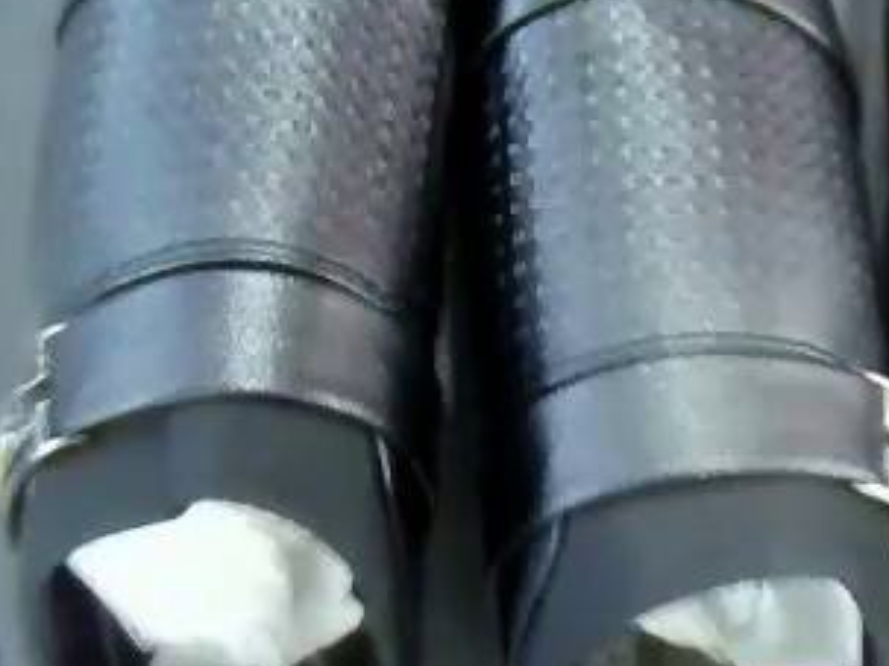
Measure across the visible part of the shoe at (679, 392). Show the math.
True size: about 6.4 cm
Opposite edges: (488, 410), (877, 375)
Apparent size = sqrt((877 - 488)^2 + (410 - 375)^2) = 391 px
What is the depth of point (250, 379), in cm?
15.2
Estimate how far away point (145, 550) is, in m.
0.179
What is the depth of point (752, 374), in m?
0.160
